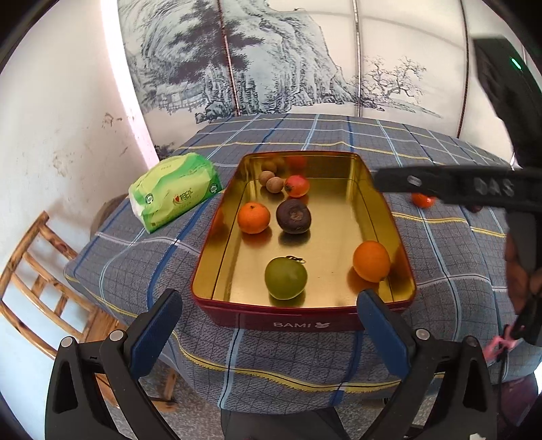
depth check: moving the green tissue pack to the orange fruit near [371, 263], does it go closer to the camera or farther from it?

closer

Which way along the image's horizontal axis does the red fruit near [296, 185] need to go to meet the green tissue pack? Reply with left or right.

left

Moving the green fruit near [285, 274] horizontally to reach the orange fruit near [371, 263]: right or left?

right

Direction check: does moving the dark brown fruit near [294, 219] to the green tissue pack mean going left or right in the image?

left

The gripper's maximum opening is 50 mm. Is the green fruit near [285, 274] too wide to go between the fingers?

no

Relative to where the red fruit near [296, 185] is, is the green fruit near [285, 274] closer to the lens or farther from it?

closer

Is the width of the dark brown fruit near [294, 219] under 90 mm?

yes

